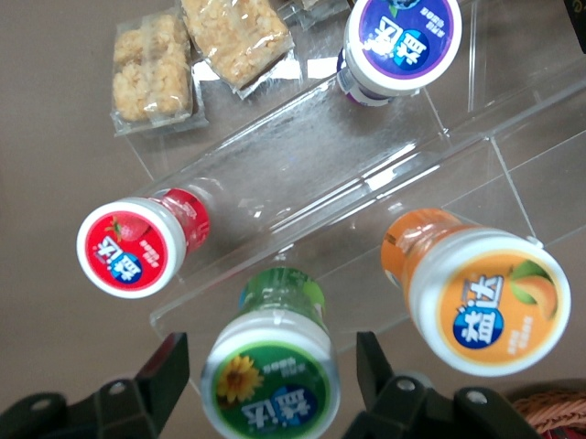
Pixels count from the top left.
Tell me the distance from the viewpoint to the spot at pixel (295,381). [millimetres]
Approximately 132 millimetres.
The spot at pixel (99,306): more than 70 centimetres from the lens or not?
No.
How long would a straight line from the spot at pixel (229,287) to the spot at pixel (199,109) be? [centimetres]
Approximately 19.1 centimetres.
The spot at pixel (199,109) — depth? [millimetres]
Approximately 332 millimetres.
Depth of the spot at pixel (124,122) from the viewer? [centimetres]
Approximately 29.5 centimetres.
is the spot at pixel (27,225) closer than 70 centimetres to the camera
Yes.
